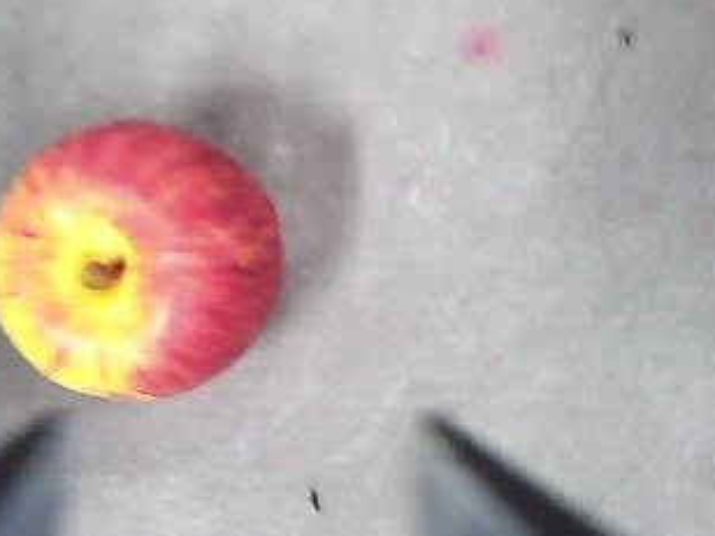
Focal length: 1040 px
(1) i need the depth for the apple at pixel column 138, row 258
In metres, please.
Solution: ~0.251 m.
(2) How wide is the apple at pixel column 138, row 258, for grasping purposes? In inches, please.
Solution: ~2.8 in.
